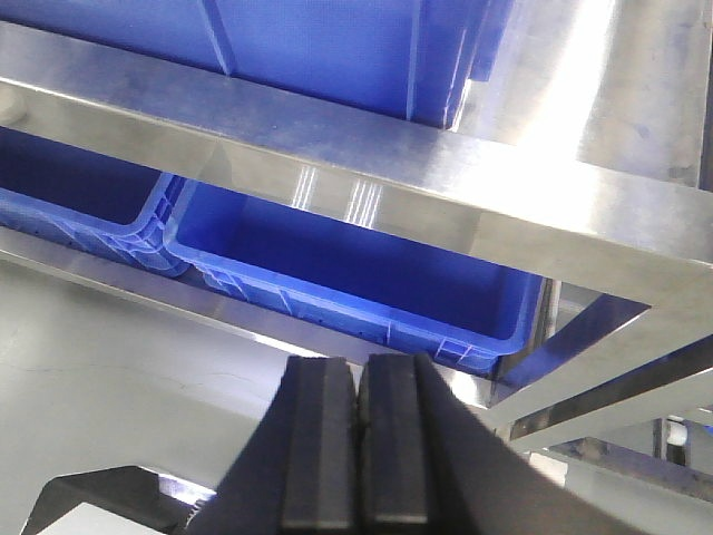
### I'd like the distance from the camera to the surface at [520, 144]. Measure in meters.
0.293

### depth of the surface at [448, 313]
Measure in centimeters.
75.3

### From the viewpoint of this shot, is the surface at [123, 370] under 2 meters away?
Yep

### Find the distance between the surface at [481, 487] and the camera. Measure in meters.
0.072

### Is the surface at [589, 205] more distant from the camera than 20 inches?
Nope

